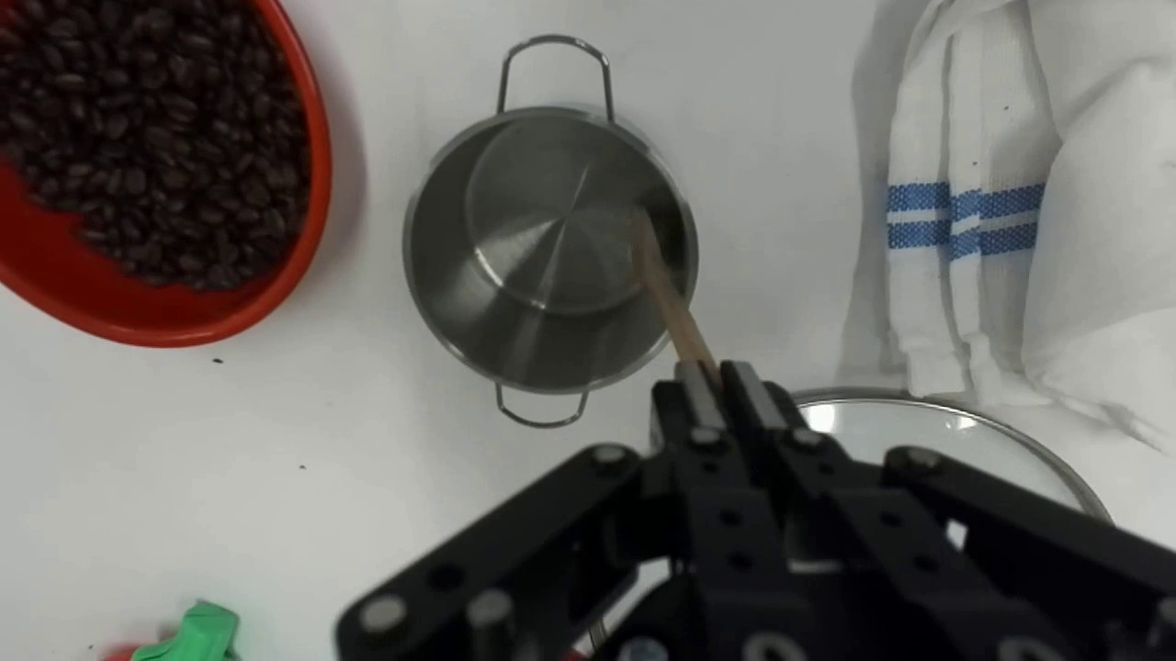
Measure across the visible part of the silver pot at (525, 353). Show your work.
True size ≈ 10.4 cm
Edge pixels: (413, 300), (658, 162)
Size in the image = sqrt((658 - 413)^2 + (300 - 162)^2) = 281 px
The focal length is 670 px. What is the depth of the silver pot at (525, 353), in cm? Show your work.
Distance from the camera = focal length * true size / size in the image = 670 * 10.4 / 281 = 24.8 cm
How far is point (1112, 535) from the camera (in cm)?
10.4
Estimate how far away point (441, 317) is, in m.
0.235
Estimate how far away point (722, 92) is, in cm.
25.0
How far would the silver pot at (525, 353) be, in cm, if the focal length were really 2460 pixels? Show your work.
Distance from the camera = focal length * true size / size in the image = 2460 * 10.4 / 281 = 91.0 cm
